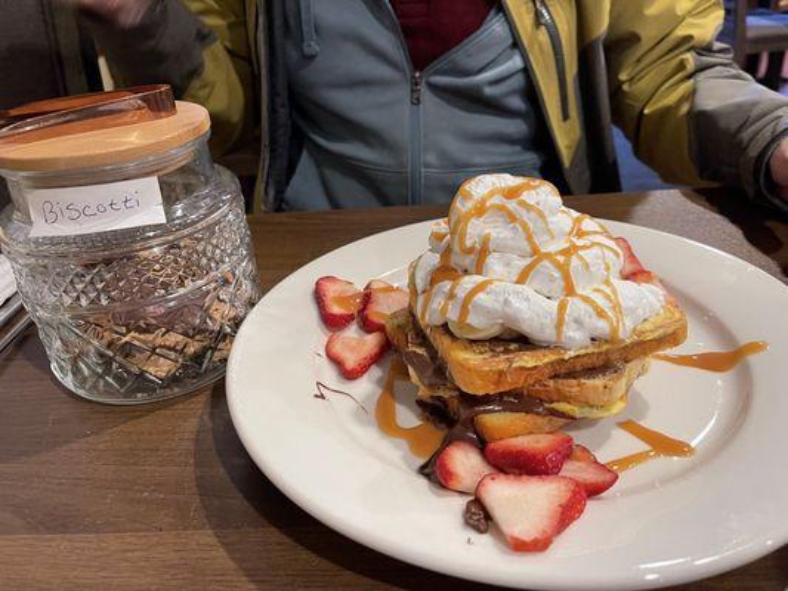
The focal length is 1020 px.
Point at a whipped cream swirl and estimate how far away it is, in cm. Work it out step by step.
Position in the image: (525, 269)
Opposite edges: (430, 243), (661, 308)
Apparent size = sqrt((661 - 430)**2 + (308 - 243)**2) = 240 px
True size ~ 10.8 cm
Depth = focal length * true size / apparent size = 1020 * 10.8 / 240 = 45.9 cm
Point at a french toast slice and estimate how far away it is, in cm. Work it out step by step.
Position in the image: (546, 359)
Opposite edges: (448, 368), (685, 336)
Apparent size = sqrt((685 - 448)**2 + (368 - 336)**2) = 239 px
True size ~ 10.5 cm
Depth = focal length * true size / apparent size = 1020 * 10.5 / 239 = 44.8 cm
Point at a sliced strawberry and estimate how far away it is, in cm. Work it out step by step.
Position in the image: (531, 507)
Opposite edges: (476, 497), (581, 511)
Apparent size = sqrt((581 - 476)**2 + (511 - 497)**2) = 106 px
True size ~ 4.0 cm
Depth = focal length * true size / apparent size = 1020 * 4.0 / 106 = 38.5 cm
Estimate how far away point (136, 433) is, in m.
0.473
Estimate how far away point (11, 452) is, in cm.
46.8
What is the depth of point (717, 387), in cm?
47.3
